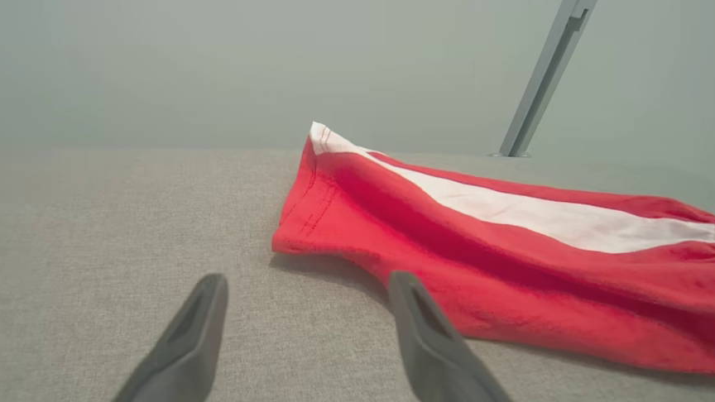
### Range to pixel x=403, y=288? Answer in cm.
10.0 centimetres

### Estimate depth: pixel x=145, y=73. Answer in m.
0.615 metres

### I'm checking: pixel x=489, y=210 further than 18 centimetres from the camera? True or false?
True

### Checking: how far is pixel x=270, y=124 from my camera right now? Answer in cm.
71.3 centimetres

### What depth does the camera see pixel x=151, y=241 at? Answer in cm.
24.2 centimetres

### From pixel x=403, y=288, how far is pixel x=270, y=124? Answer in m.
0.653 metres

